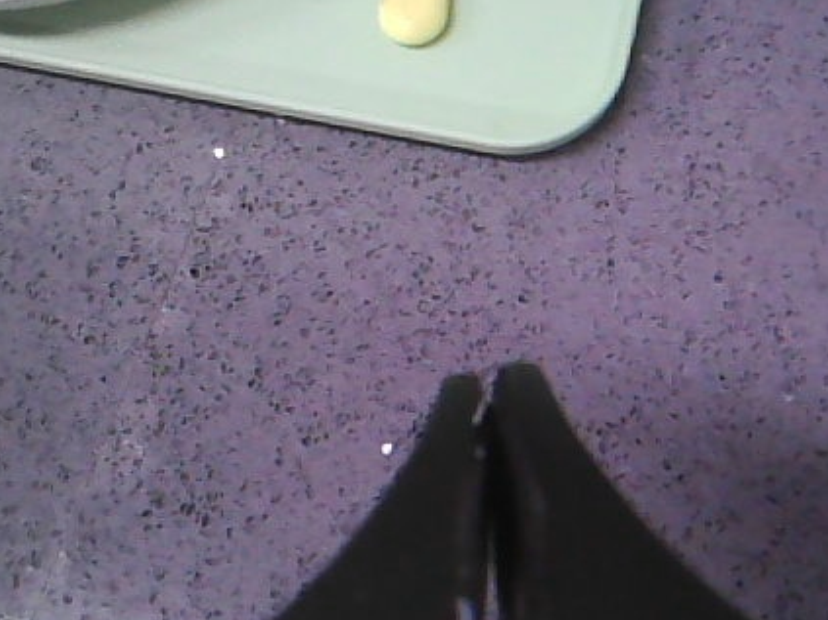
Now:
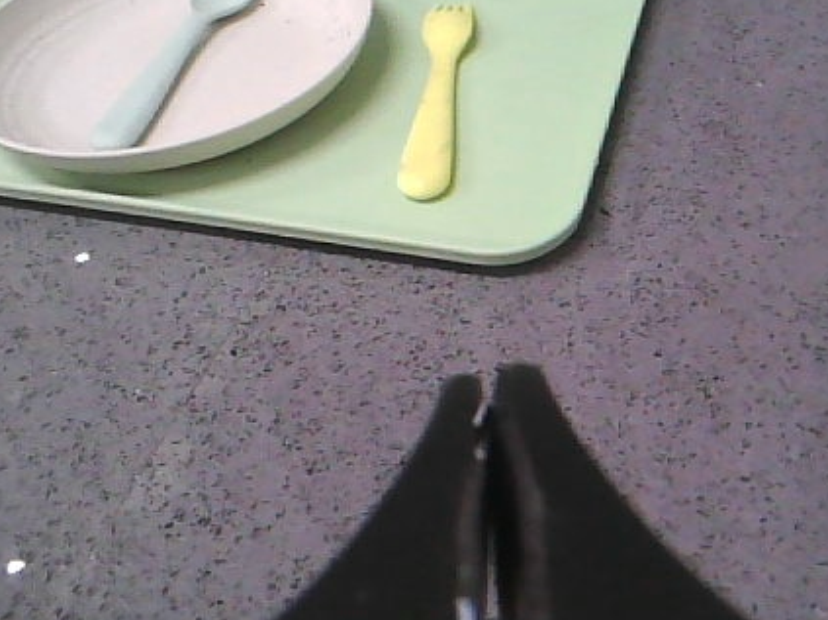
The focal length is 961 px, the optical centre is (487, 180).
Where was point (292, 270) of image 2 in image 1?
[255, 149]
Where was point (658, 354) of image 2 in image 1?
[719, 278]
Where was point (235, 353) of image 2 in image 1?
[197, 273]
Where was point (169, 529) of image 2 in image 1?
[147, 518]
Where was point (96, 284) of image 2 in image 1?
[8, 168]
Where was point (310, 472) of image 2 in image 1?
[305, 442]
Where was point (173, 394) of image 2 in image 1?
[127, 332]
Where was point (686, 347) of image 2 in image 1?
[753, 267]
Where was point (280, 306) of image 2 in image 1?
[246, 203]
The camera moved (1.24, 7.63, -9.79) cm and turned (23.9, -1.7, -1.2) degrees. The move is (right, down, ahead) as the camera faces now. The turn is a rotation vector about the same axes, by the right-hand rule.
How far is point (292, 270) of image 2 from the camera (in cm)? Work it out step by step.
Same point in image 1: (255, 149)
Lens distortion: small
With the camera's turn undone = (255, 149) rotated by (-23.9, 1.7, 1.2) degrees = (265, 563)
Disparity in y = 563 - 270 = 293 px
Pixels from centre = 563 - 180 = 383 px
Depth = (focal length * move down - pixels from centre * move ahead) / disparity = (961 * 7.63 - 383 * (-9.79)) / 293 = (7332.43 - (-3749.57)) / 293 = 11082 / 293 = 37.8 cm
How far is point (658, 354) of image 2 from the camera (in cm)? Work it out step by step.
Same point in image 1: (719, 278)
Lens distortion: small
With the camera's turn undone = (719, 278) rotated by (-23.9, 1.7, 1.2) degrees = (779, 738)
Disparity in y = 738 - 354 = 384 px
Pixels from centre = 738 - 180 = 558 px
Depth = (focal length * move down - pixels from centre * move ahead) / disparity = (961 * 7.63 - 558 * (-9.79)) / 384 = (7332.43 - (-5462.82)) / 384 = 12795.25 / 384 = 33.3 cm
